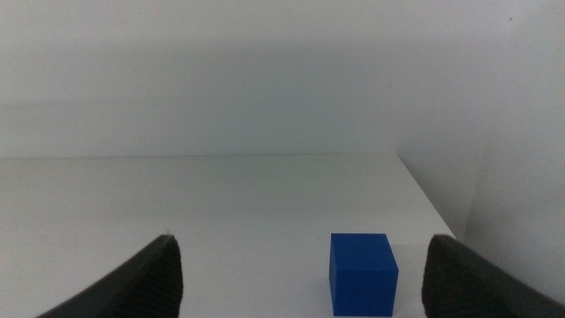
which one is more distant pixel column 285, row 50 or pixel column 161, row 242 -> Pixel column 285, row 50.
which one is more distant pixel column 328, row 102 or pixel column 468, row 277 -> Pixel column 328, row 102.
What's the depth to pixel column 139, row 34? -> ~585 mm.
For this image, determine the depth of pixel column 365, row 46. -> ~603 mm.
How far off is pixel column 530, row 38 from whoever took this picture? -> ~551 mm.
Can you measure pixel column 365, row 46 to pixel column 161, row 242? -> ~556 mm.
